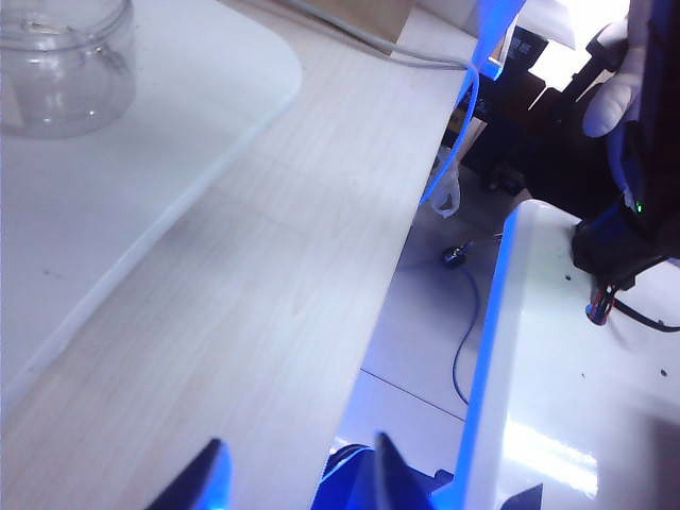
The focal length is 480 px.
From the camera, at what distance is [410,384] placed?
1.167m

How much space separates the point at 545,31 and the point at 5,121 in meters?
1.198

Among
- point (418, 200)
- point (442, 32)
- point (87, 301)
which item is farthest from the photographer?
point (442, 32)

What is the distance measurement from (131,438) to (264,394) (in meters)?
0.075

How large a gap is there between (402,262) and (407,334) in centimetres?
21.1

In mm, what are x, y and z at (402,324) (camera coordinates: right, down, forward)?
(137, 176, 1243)

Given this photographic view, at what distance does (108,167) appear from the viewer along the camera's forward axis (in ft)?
0.902

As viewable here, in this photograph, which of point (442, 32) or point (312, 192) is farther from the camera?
point (442, 32)

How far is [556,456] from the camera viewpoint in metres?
0.336

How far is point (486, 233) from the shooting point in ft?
4.942

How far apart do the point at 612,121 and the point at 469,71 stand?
48.9 centimetres

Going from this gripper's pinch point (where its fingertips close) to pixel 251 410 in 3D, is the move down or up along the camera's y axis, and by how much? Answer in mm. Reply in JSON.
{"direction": "down", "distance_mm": 54}

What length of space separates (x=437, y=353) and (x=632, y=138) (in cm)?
97.0

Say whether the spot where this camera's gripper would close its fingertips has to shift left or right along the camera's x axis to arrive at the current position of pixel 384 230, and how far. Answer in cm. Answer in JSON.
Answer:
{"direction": "right", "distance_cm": 3.8}

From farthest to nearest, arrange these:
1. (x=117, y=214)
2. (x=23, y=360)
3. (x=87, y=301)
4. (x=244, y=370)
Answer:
(x=244, y=370) > (x=117, y=214) > (x=87, y=301) > (x=23, y=360)

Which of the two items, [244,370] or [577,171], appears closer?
[244,370]

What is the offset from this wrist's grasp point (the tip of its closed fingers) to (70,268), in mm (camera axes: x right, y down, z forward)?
(-128, -32, 144)

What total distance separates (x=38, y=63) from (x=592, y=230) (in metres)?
0.409

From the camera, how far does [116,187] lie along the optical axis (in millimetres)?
270

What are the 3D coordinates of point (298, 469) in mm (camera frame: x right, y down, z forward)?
(-30, 123, 281)

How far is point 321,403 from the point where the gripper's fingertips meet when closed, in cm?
21.6

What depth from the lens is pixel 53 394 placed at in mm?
260

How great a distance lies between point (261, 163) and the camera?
38.7cm

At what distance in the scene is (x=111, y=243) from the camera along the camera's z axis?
25.2cm

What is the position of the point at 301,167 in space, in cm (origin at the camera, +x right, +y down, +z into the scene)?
(-3.9, -7.3, 39.8)

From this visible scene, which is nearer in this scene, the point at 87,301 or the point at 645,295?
the point at 87,301

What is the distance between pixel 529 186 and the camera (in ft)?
3.841
